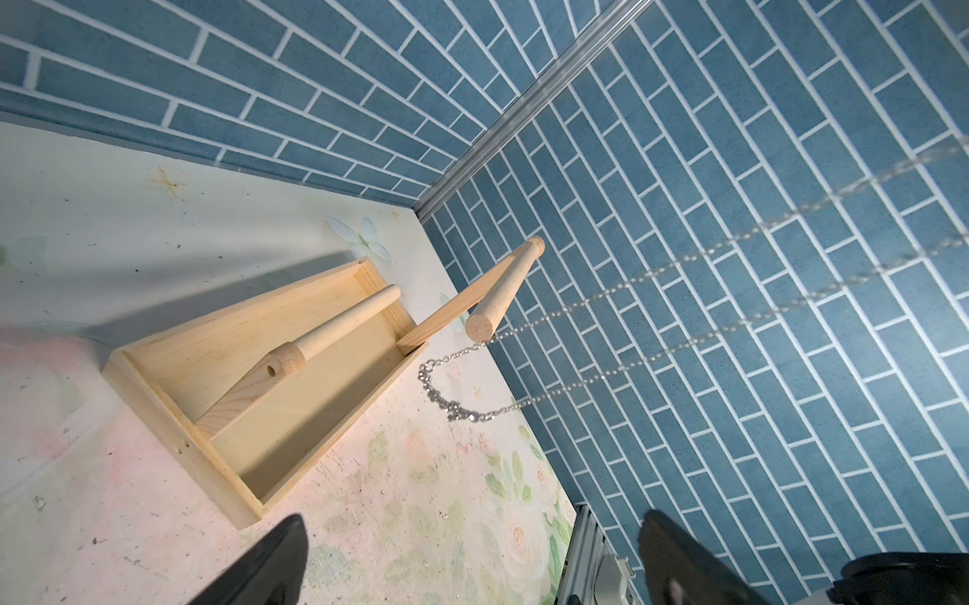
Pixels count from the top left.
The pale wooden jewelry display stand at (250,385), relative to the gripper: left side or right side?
left
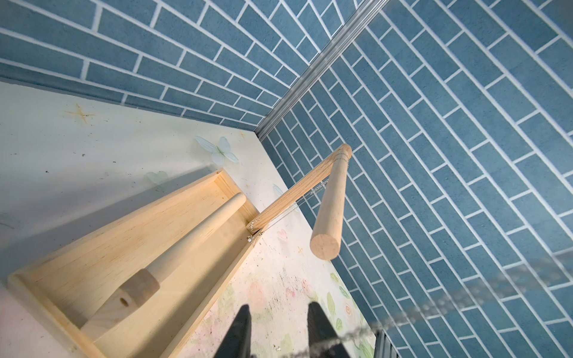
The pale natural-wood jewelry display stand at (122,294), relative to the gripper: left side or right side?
left
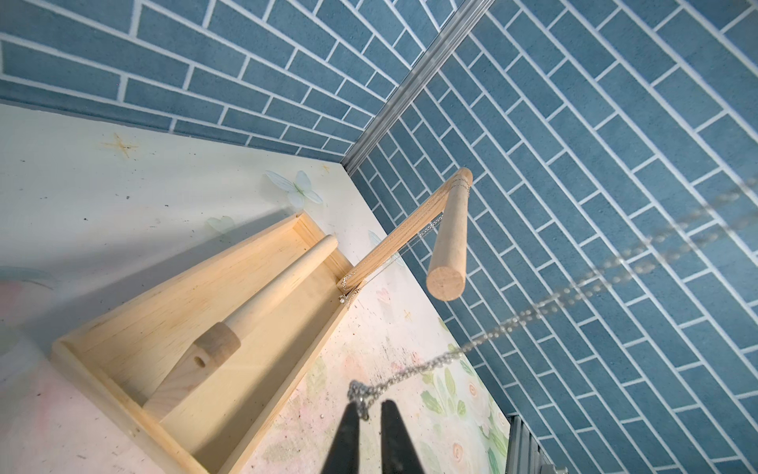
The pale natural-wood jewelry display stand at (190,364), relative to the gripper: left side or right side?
left
